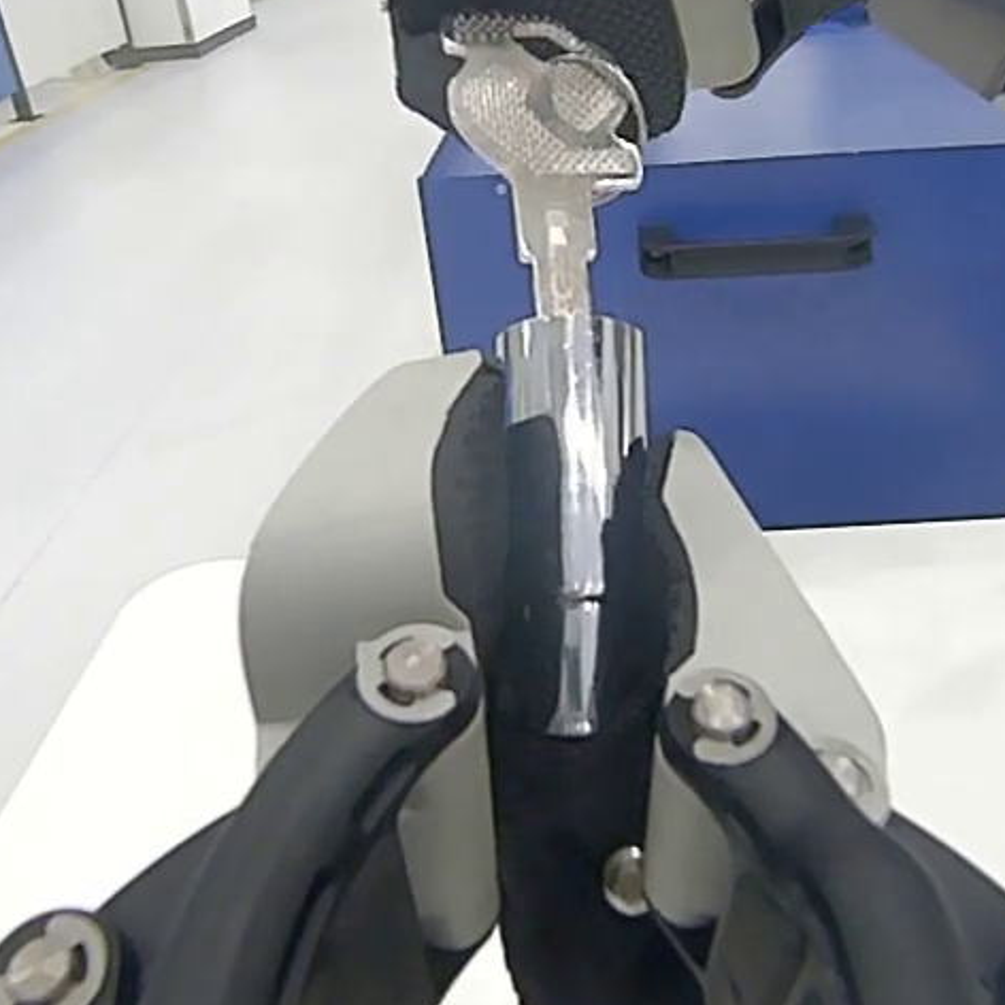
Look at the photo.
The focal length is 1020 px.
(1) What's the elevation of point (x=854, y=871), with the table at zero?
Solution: It's 0.305 m up.
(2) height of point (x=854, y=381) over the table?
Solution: Its height is 0.077 m.
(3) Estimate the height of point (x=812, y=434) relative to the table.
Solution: Its height is 0.040 m.
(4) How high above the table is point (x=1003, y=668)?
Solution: It's 0.000 m up.
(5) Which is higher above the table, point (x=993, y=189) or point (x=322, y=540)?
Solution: It's point (x=322, y=540).
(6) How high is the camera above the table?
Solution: It's 0.371 m up.
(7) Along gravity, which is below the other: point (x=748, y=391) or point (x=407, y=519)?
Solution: Point (x=748, y=391) is lower.
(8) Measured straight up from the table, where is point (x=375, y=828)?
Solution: Its height is 0.307 m.
